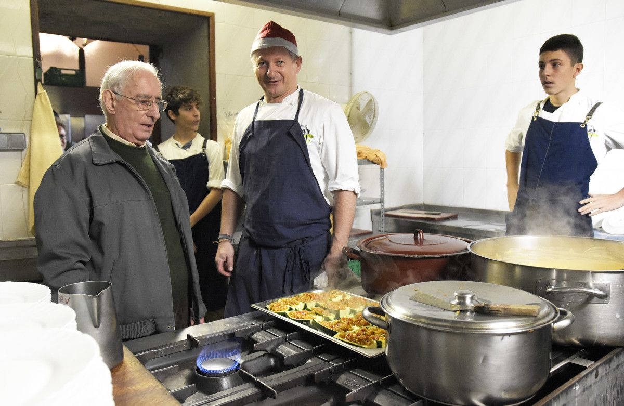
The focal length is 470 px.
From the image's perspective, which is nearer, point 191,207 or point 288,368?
point 288,368

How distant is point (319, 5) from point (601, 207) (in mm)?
1750

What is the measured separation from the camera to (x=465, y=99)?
4.18 meters

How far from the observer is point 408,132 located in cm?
452

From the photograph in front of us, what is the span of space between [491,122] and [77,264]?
11.3ft

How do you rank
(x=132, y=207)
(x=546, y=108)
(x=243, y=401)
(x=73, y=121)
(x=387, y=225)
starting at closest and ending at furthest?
(x=243, y=401) → (x=132, y=207) → (x=546, y=108) → (x=387, y=225) → (x=73, y=121)

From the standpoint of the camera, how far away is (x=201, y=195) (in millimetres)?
3213

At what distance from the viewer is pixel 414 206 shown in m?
4.55

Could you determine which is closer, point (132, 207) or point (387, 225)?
point (132, 207)

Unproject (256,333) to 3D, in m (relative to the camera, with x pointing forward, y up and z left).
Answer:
(1.17, -0.32, 0.14)

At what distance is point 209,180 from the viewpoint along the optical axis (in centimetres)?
320

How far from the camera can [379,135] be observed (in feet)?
14.2

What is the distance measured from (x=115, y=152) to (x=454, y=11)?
1263 mm

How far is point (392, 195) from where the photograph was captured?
4.43 metres

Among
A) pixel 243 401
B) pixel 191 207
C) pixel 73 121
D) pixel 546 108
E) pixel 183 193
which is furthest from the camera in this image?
pixel 73 121

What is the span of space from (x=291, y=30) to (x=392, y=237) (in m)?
2.62

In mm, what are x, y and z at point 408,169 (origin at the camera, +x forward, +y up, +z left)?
(4531, 318, -922)

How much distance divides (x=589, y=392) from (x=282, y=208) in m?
1.31

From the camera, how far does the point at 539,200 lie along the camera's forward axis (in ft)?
8.26

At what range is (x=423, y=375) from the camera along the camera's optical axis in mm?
796

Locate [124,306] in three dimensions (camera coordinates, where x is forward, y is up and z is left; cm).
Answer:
(161, -35, 64)

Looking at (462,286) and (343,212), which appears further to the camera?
(343,212)

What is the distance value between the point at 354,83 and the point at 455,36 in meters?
1.03
